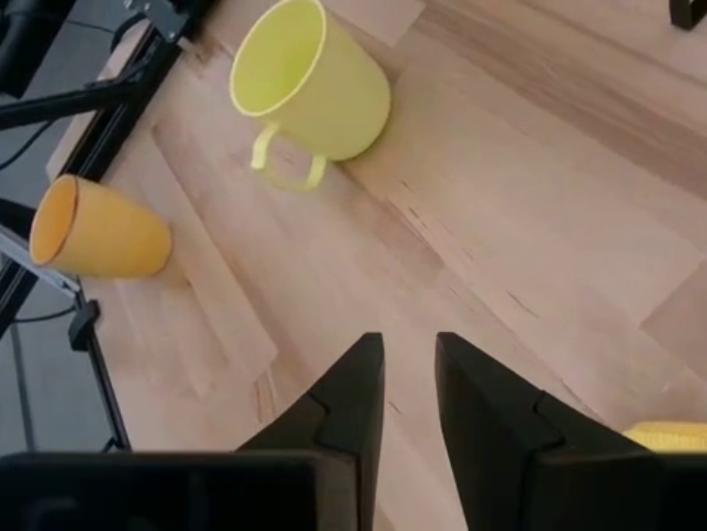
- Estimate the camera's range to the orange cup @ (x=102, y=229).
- About 43.6 cm.
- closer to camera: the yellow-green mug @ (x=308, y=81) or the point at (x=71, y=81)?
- The yellow-green mug @ (x=308, y=81) is nearer the lens.
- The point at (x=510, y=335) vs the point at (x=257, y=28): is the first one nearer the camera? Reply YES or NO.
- YES
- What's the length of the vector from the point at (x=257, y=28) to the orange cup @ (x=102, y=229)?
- Close to 22.8 cm.
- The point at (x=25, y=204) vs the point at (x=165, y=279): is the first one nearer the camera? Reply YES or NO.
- NO
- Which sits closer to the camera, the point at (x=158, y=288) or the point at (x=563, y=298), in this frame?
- Looks like the point at (x=563, y=298).
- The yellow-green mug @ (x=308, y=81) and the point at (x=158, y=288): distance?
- approx 29.9 cm
